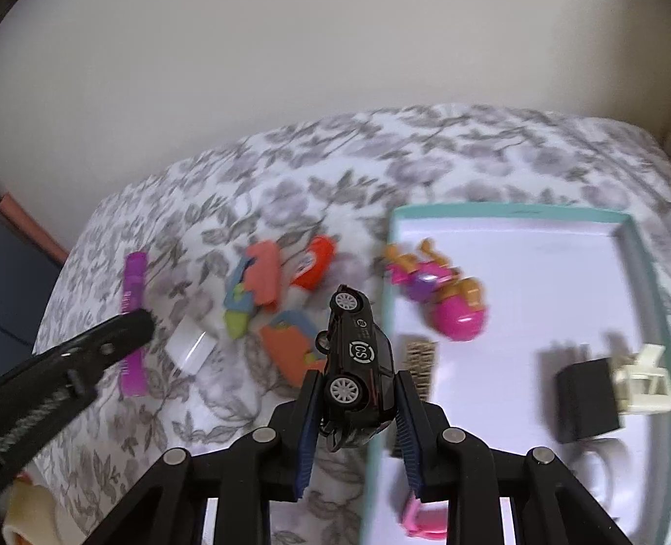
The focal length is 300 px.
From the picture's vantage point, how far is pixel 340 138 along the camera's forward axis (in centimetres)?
38.0

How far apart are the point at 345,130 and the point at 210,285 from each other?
27.0cm

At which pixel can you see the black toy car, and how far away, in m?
(357,365), 0.104 m

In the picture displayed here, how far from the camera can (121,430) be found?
24.9 cm

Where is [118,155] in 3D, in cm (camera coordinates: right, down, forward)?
(-53.7, -30.0, 56.0)

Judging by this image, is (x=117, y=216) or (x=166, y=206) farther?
(x=117, y=216)

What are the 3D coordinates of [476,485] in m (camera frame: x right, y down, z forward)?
(0.032, 0.048, 0.050)

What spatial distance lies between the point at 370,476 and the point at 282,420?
0.343 feet

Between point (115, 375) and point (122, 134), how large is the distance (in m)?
0.542

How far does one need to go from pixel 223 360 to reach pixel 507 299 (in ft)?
0.814

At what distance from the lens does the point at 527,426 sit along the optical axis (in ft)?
0.493

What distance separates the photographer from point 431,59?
0.333m

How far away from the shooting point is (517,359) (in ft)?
0.580

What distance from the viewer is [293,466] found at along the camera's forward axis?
6.5 centimetres

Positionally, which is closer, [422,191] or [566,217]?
[566,217]

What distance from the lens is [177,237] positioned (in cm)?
38.7

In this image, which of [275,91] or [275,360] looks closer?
[275,360]

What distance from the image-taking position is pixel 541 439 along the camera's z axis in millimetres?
141
